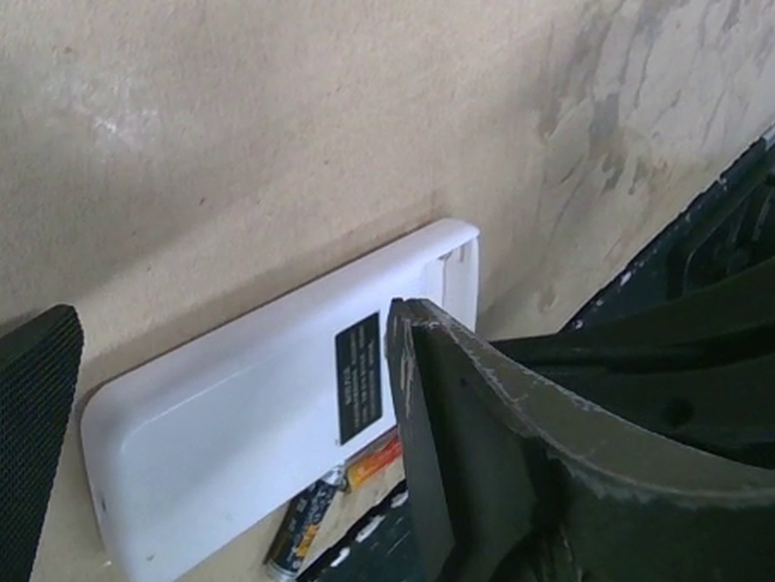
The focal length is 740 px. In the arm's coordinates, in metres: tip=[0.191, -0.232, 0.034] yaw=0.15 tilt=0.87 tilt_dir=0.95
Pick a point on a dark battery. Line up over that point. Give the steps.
Dark battery: pixel (294, 550)
Where the gripper would land: (164, 271)
Gap right in the image ≈ 0.040 m
Gap up in the image ≈ -0.097 m
Image right, in the arm's axes = (cos(yaw), sin(yaw)) = (cos(0.15), sin(0.15)) = (0.989, 0.149)
Image up, in the arm's axes = (-sin(yaw), cos(yaw)) = (-0.149, 0.989)
Move = gap right × image right + gap up × image up = 0.040 × (0.989, 0.149) + (-0.097) × (-0.149, 0.989) = (0.054, -0.090) m
Goal = tip + move = (0.191, -0.232) + (0.054, -0.090) = (0.245, -0.322) m
Length of the move = √(0.054² + (-0.090)²) = 0.105 m
Lined up to begin with (within 0.02 m)? 0.105 ≥ 0.02, so no
